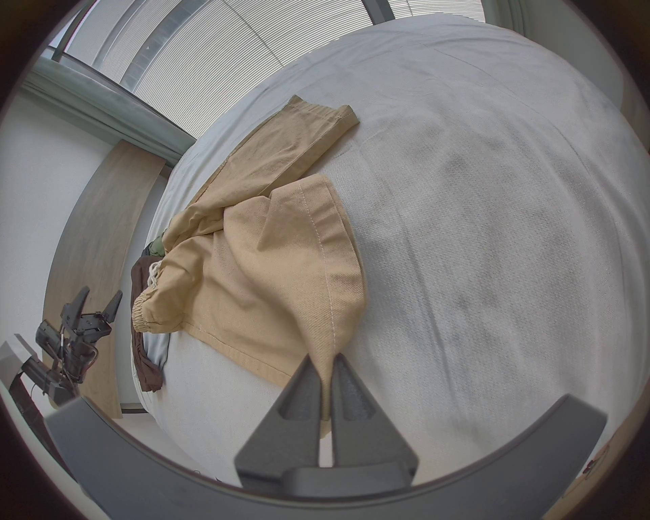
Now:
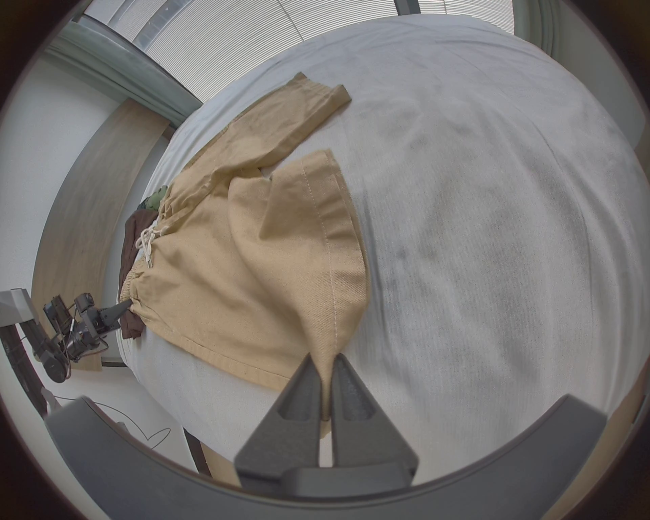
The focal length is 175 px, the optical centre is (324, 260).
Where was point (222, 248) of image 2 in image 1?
[240, 308]
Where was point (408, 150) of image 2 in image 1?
[443, 174]
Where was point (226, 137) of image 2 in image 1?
[225, 174]
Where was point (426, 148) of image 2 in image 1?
[463, 170]
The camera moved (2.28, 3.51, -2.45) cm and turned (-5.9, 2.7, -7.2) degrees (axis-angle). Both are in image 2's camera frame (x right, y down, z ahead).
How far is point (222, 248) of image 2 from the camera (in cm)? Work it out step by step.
Match in image 1: (240, 308)
Lens distortion: too large to triangulate
Depth by eye ≈ 19.0 cm
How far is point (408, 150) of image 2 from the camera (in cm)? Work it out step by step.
Match in image 1: (443, 174)
Lens distortion: too large to triangulate
Depth by eye ≈ 14.3 cm
